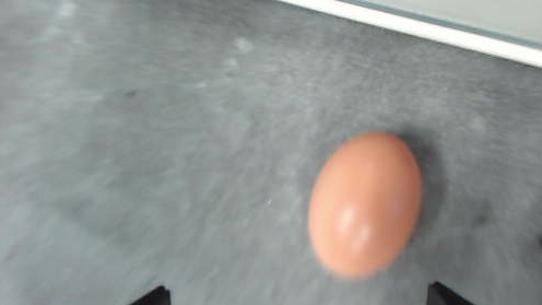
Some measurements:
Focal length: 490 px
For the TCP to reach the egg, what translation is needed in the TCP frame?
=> Right 1.0 in, up 0.1 in and forward 2.7 in.
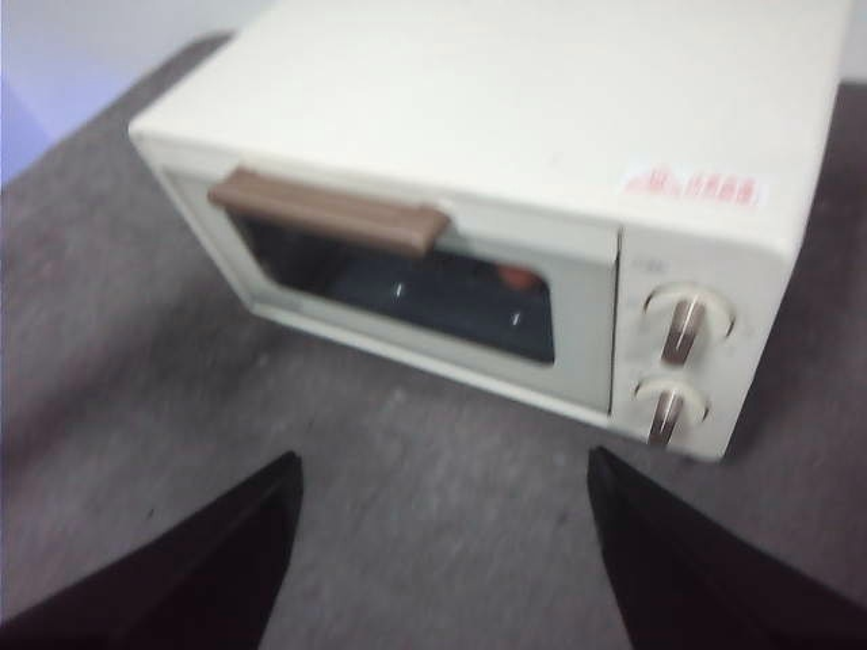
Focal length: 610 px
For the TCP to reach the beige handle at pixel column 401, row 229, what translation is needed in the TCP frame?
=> Left 0.8 in, up 0.4 in and forward 6.9 in.
